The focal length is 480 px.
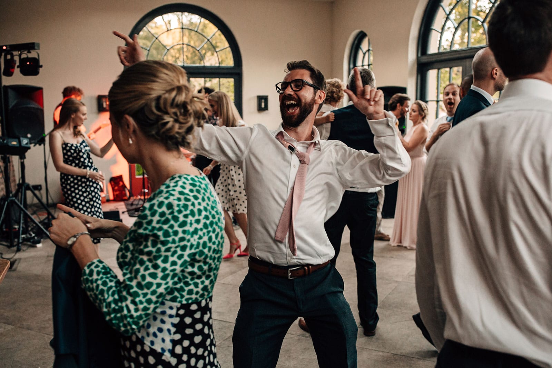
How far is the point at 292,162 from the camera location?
192 centimetres

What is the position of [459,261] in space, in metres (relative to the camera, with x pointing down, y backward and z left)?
(0.18, -1.09, -0.42)

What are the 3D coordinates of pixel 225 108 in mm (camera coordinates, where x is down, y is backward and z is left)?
(-729, -4605, 489)

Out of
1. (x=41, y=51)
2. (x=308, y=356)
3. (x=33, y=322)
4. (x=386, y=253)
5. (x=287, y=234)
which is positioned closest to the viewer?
(x=287, y=234)

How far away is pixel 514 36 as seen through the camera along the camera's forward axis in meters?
1.02

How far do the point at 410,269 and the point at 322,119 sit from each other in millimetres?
1923

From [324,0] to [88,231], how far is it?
9173 millimetres

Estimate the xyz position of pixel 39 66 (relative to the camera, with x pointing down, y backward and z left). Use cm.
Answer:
(-145, -593, 293)

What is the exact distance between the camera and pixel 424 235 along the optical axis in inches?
48.3

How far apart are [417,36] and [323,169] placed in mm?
6551

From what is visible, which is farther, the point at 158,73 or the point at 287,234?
the point at 287,234

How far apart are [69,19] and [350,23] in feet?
16.7

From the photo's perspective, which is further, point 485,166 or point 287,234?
point 287,234

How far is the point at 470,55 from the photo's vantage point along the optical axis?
681 centimetres

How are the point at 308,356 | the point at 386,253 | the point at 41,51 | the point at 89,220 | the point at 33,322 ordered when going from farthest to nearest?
the point at 41,51 > the point at 386,253 > the point at 33,322 > the point at 308,356 > the point at 89,220

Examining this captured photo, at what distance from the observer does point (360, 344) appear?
2924mm

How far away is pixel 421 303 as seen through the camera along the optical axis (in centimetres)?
126

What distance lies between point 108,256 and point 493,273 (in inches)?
179

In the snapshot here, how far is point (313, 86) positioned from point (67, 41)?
765 centimetres

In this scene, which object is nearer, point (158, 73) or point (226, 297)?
point (158, 73)

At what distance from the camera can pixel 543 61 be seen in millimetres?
1031

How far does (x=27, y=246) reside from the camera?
17.5ft

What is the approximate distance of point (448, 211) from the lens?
1.10 m
